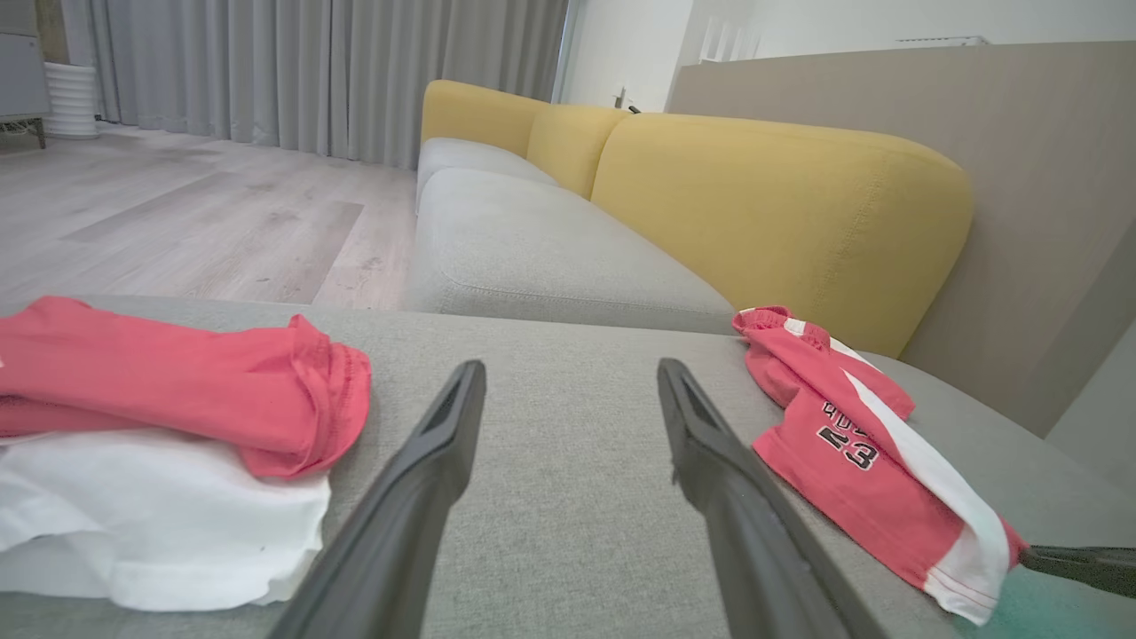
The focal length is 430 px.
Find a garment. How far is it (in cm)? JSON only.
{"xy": [857, 462], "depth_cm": 26.9}
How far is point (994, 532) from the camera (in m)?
0.22
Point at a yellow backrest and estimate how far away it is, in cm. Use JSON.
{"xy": [810, 216], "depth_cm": 73.3}
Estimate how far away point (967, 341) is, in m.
0.76
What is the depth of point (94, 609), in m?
0.14
